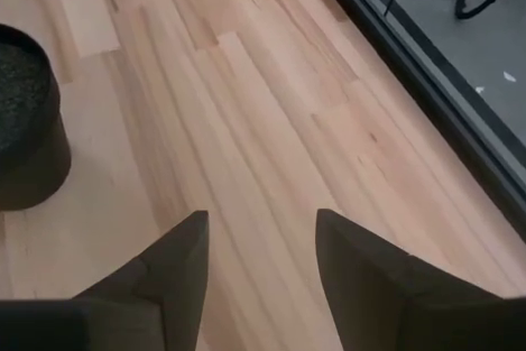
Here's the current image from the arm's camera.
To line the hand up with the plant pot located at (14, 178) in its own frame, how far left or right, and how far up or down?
151 millimeters to the left / 36 millimeters down
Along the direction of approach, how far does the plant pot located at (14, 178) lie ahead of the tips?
119 millimeters
